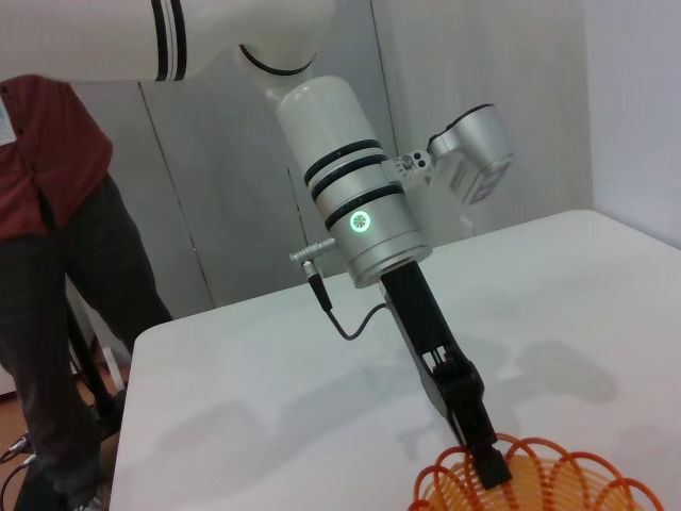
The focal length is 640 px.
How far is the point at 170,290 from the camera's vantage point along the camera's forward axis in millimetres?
2054

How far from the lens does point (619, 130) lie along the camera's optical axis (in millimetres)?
767

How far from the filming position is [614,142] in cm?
78.2

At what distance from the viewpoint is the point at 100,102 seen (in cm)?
177.8

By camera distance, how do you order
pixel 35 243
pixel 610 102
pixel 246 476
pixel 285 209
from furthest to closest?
pixel 285 209 → pixel 35 243 → pixel 610 102 → pixel 246 476

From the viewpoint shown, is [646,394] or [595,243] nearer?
[646,394]

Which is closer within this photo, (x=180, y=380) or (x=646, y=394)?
(x=646, y=394)

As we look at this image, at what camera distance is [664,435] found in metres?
0.467

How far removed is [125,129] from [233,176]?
1.063 ft

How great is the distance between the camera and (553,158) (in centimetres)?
112.7

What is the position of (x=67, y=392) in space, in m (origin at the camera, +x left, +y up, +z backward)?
(0.568, -0.273, -1.319)

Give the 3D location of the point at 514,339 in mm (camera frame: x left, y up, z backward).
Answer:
(-158, -77, -613)

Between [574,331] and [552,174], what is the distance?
1.957 ft

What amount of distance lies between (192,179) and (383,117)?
61.6 cm

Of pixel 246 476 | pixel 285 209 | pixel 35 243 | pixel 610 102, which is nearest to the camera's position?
pixel 246 476

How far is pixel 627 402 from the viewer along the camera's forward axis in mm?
505

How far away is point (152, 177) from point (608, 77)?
1.428 meters

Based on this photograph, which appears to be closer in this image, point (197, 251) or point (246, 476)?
point (246, 476)

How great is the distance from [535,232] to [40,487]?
4.441ft

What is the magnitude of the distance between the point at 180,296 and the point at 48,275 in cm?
86.7

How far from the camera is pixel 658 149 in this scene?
2.336 ft

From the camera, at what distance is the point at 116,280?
1.335 metres

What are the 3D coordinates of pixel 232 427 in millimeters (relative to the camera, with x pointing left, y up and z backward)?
(100, -147, -562)
